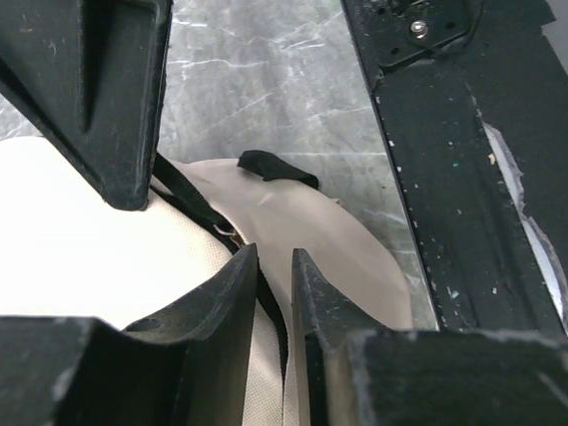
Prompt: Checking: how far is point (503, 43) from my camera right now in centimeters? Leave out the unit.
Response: 25.5

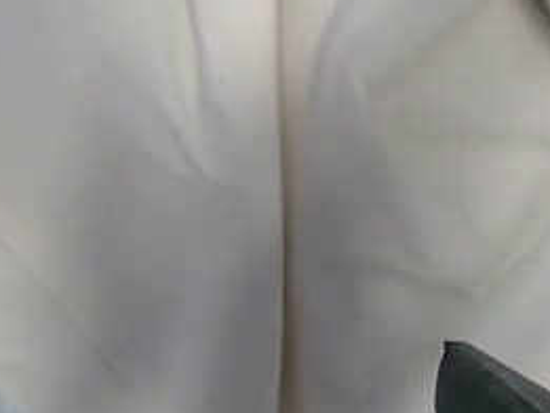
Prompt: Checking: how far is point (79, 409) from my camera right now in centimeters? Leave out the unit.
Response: 24.0

